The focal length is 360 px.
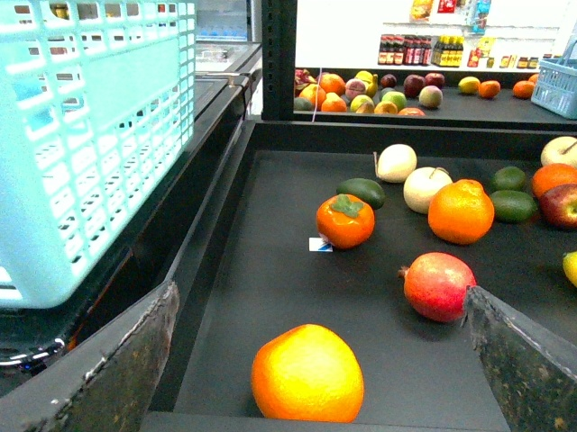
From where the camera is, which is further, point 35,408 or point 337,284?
point 337,284

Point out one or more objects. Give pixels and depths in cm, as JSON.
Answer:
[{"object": "pale blue basket", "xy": [90, 134], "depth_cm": 23.2}, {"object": "pomegranate", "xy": [438, 286], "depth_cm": 40.9}, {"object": "persimmon", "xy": [344, 220], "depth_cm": 54.7}, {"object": "orange", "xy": [308, 373], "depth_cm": 29.0}, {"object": "lemon", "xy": [570, 267], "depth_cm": 50.0}]

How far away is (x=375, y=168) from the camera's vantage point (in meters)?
0.814

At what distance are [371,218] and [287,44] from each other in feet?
1.631

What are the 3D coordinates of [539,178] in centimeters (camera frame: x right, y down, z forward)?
(47.3, -7.9, 67.0)

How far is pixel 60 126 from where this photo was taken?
0.197 metres

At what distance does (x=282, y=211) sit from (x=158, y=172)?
1.126ft

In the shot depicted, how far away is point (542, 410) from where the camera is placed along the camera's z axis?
0.073 meters

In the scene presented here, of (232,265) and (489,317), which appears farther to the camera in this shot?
(232,265)

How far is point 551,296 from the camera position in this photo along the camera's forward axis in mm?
493

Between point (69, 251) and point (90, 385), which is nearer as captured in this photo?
point (90, 385)

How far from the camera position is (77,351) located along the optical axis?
71 mm

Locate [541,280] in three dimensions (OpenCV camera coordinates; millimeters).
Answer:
(371, 88, 521)

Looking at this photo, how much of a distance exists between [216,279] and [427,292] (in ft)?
0.920

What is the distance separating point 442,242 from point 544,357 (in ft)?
1.856

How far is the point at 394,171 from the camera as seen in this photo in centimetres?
73.9

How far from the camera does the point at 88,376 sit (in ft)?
0.211

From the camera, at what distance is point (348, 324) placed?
1.467 feet
